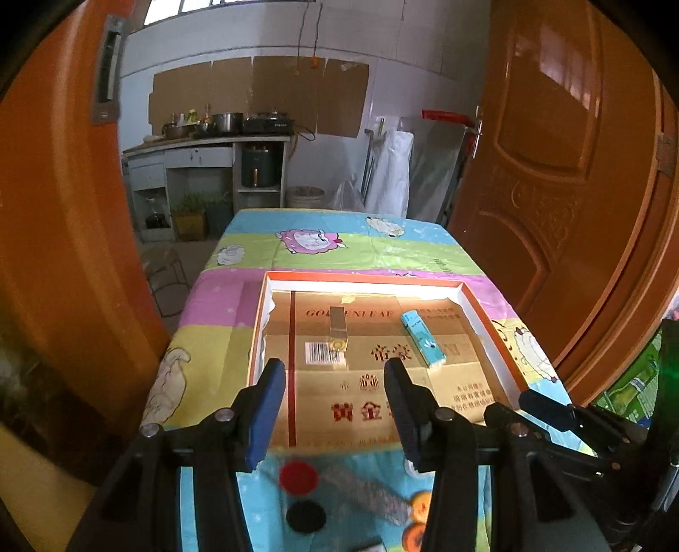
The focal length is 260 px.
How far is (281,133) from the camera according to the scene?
51.58 inches

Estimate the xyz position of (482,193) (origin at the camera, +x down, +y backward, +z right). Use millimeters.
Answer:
(-408, -860, 577)

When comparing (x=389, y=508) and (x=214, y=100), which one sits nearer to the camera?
(x=389, y=508)

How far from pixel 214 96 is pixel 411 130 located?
1627 mm

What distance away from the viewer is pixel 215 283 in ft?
1.148

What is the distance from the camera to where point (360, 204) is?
138.9cm

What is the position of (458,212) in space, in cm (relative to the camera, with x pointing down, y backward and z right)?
(-38.2, -105.5, 55.6)

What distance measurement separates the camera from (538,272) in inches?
22.78

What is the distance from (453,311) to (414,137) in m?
2.044

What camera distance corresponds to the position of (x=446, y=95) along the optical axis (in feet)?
5.158

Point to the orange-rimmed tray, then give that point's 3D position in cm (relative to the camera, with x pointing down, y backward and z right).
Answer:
(364, 278), at (-2.5, -35.5, 3.8)

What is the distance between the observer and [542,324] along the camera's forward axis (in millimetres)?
555

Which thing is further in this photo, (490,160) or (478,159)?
(478,159)

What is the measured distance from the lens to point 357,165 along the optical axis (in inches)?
75.16

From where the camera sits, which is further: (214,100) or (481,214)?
(214,100)

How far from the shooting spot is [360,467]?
189mm

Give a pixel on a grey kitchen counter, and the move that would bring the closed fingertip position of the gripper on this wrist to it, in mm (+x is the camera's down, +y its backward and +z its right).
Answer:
(203, 142), offset (-968, -1090, -801)

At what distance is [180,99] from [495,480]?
245.8 cm

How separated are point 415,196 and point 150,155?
181.7 centimetres
